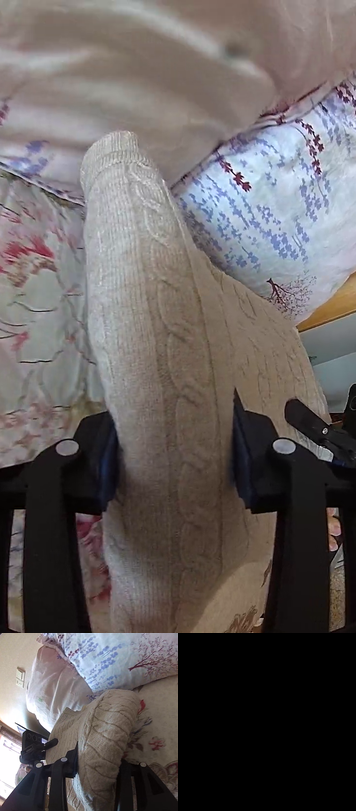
(1) Would you say the sweater @ x=105, y=731 sits under 20 centimeters away from the camera? (Y/N)
Solution: Y
(2) Need depth of pixel x=153, y=711 from the camera. Give it in centimetres. Round it. Answer in a sentence.
Solution: I'd say 13 centimeters.
(3) Range to pixel x=20, y=706 in centimetres? Round it. Tell me briefly.
Solution: Depth: 71 centimeters.
(4) Does pixel x=100, y=688 appear closer to the camera than pixel x=147, y=686 in this picture? (Y/N)
Solution: N
(5) In three-dimensional space, how far apart are pixel x=100, y=688 and the sweater @ x=105, y=731 in centimetres? Round it. Tell me briefly.
Solution: Roughly 17 centimeters in a straight line.
(6) Check the photo: how much farther is pixel x=40, y=665 than pixel x=106, y=750 in centimetres? Round it. Answer in a sentence.
Solution: It's 15 centimeters deeper.
